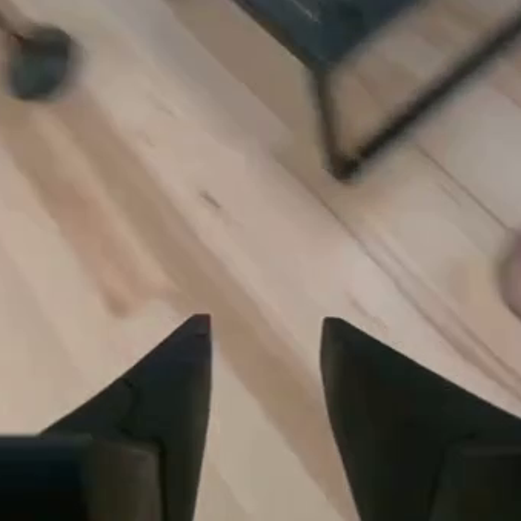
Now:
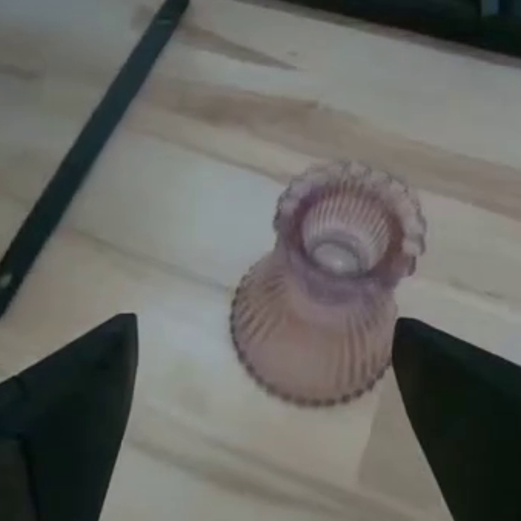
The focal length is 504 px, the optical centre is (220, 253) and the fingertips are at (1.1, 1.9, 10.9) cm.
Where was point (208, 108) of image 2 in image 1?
out of view
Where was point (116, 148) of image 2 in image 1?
[472, 94]
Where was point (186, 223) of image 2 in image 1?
[505, 174]
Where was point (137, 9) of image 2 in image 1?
out of view
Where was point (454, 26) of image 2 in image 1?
out of view
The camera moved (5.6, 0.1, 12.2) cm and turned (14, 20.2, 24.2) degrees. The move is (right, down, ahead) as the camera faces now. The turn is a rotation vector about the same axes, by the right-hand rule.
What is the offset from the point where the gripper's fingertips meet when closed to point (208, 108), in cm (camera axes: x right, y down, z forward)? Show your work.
In image 1: out of view, so can't triangulate
Depth ≈ 26.1 cm
Right of the camera = (x - centre x) × depth / focal length = (208 - 220) × 26.1 / 504 = -0.6 cm
Down from the camera = (y - centre y) × depth / focal length = (108 - 253) × 26.1 / 504 = -7.5 cm
From the fingertips = (right, down, depth) - fingertips = (-0.6, -7.5, 26.1) - (1.1, 1.9, 10.9) = (-1.7, -9.4, 15.2) cm
Is that point where the fingertips would close? no
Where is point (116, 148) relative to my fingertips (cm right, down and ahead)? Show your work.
In image 1: (472, 94)
Lens distortion: small
With the camera's turn undone = (472, 94) rotated by (-14, -20.2, -24.2) degrees = (223, 185)
Disparity in x = 223 - 116 = 107 px
Pixels from centre = 223 - 220 = 3 px
Depth = (focal length × move right - pixels from centre × move ahead) / disparity = (504 × 5.6 - 3 × 12.2) / 107 = (2822.4 - 36.6) / 107 = 2785.8 / 107 = 26.0 cm
Right of the camera = (x - centre x) × depth / focal length = (116 - 220) × 26.0 / 504 = -5.4 cm
Down from the camera = (y - centre y) × depth / focal length = (148 - 253) × 26.0 / 504 = -5.4 cm
From the fingertips = (right, down, depth) - fingertips = (-5.4, -5.4, 26.0) - (1.1, 1.9, 10.9) = (-6.5, -7.3, 15.1) cm
Is that point where the fingertips would close? no
